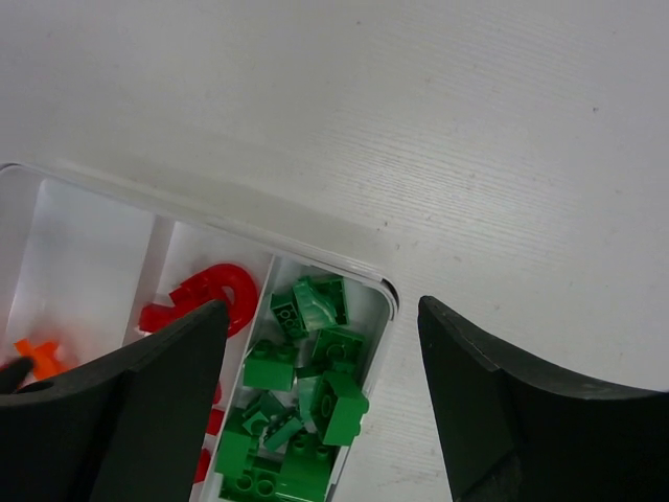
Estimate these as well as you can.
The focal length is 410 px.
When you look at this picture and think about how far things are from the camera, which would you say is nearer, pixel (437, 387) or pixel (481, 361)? Pixel (481, 361).
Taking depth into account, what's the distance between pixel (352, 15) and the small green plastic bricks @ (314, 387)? 250 mm.
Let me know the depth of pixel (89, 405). 67 mm.
